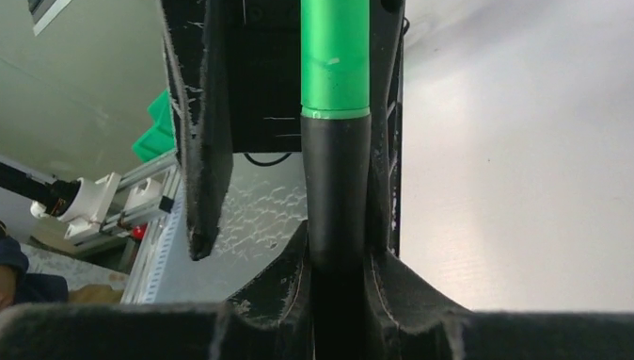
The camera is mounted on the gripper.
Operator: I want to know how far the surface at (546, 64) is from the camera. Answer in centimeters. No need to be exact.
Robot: around 40 centimeters
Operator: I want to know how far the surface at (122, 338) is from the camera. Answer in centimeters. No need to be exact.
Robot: around 3 centimeters
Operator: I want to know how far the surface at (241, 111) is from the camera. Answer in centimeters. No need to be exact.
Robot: around 17 centimeters
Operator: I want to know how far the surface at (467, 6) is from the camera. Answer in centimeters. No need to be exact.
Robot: around 53 centimeters
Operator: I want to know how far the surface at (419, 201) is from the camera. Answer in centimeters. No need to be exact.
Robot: around 43 centimeters
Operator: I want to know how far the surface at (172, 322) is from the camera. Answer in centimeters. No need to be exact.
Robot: around 3 centimeters
